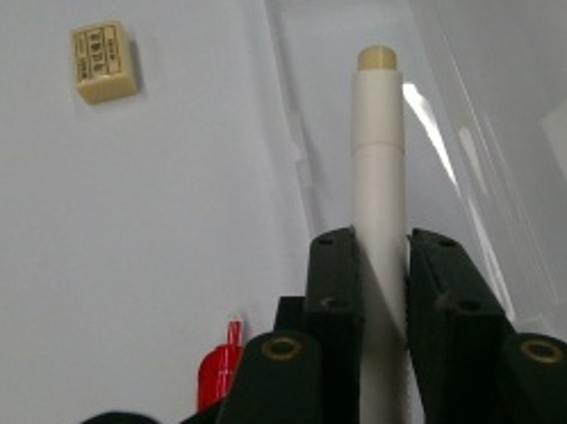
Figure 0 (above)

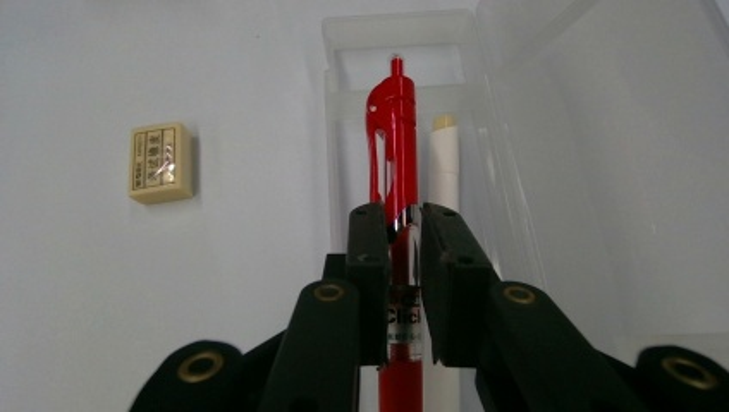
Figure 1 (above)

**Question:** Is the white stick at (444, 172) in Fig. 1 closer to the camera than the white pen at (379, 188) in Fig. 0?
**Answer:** no

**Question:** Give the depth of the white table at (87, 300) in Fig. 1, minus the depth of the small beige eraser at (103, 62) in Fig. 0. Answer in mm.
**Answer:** -57 millimeters

